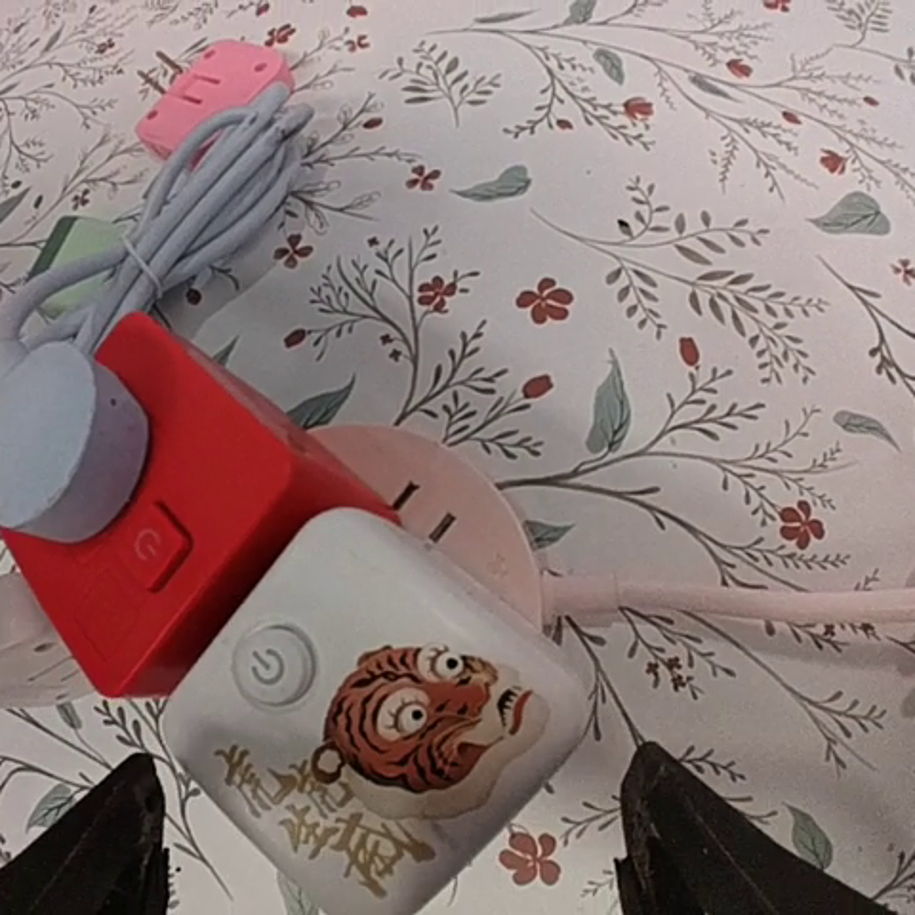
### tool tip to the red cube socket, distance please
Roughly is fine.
5 centimetres.

